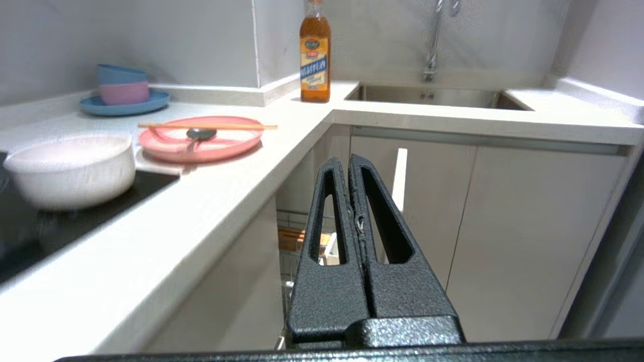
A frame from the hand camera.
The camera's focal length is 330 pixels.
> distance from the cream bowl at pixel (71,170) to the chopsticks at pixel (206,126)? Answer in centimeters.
26.1
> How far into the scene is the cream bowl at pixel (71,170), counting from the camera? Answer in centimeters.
31.6
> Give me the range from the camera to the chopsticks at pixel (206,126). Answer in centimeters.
55.7
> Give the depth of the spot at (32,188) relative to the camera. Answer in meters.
0.315
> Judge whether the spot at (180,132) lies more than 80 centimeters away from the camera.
Nope.
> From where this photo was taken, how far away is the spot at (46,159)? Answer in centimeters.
35.0
